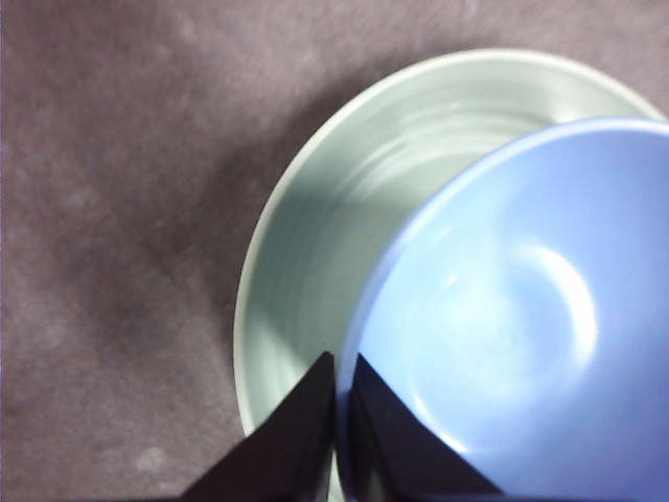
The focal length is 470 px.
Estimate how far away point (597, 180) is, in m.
0.135
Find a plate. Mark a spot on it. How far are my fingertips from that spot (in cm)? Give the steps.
Where the fingertips would meet: at (346, 365), depth ≈ 12.3 cm
Plate: at (314, 221), depth ≈ 16.4 cm
Ahead = object depth - fingertip depth = 16.4 - 12.3 = 4.1 cm
Right of the fingertips ≈ -1.1 cm
Down from the fingertips ≈ -4.0 cm
Straight-line distance = sqrt(ahead^2 + right^2 + down^2) = sqrt(4.1^2 + (-1.1)^2 + (-4.0)^2) = 5.8 cm
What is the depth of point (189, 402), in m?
0.164
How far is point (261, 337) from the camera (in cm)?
15.1
